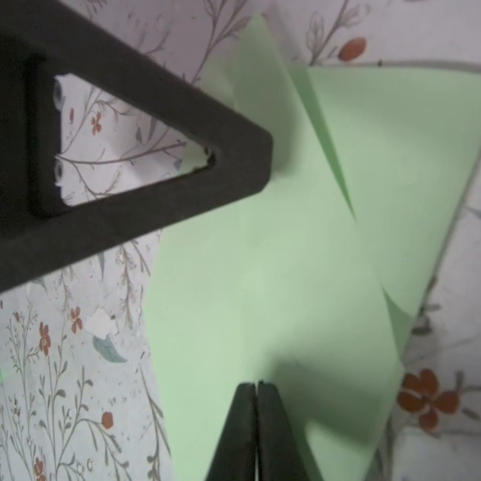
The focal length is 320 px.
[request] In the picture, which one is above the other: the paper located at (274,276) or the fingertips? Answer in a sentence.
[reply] In the picture, the paper located at (274,276) is above the fingertips.
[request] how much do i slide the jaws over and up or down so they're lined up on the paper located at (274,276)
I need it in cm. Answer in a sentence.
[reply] Move the gripper 0.6 cm to the right and 2.8 cm up.
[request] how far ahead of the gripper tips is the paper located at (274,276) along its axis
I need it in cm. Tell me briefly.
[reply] 2.0 cm forward.
